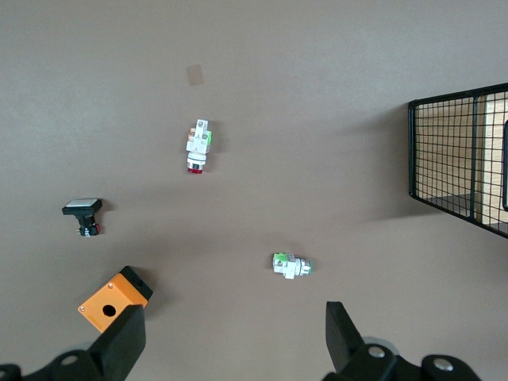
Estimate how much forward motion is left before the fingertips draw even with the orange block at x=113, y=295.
Close to 31.4 cm.
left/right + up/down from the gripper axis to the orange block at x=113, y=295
The gripper should go 21.8 cm left and 12.9 cm down.
